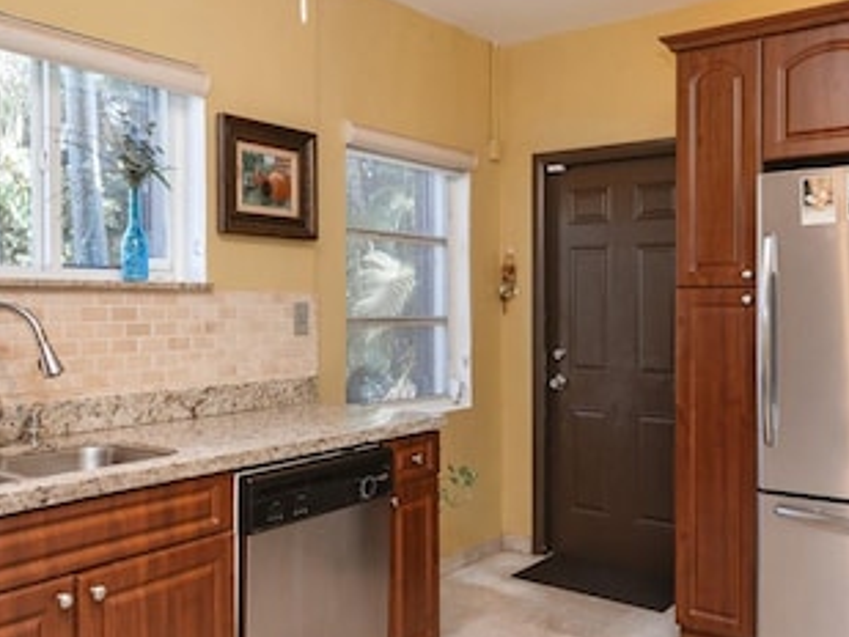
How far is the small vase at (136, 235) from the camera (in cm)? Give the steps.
Edge pixels: (135, 187), (134, 283)
Physical span: about 29.9 cm
Span in the image = sqrt((135 - 134)^2 + (283 - 187)^2) = 96 px
Focal length: about 880 px
Depth = focal length * physical span / span in the image = 880 * 29.9 / 96 = 274.1 cm
